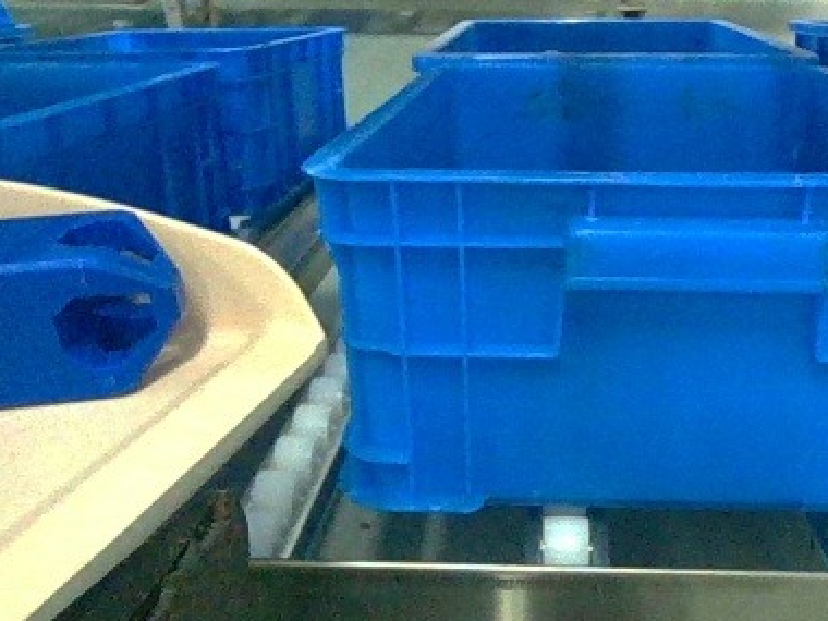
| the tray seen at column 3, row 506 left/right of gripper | left |
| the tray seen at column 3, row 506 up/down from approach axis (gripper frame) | down: 8.0 centimeters |
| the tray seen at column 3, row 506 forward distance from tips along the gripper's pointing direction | 8.8 centimeters |
